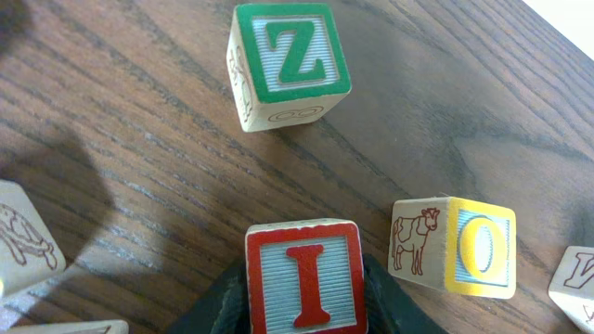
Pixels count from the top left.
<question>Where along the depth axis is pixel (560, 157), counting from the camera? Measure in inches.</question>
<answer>6.3 in</answer>
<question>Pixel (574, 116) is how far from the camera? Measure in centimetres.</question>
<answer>16.8 cm</answer>
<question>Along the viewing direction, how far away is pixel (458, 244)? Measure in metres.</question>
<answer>0.094 m</answer>
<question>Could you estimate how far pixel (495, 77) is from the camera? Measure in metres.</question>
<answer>0.153 m</answer>
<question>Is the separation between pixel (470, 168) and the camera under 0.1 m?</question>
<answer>nope</answer>
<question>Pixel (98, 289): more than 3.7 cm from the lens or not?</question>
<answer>yep</answer>
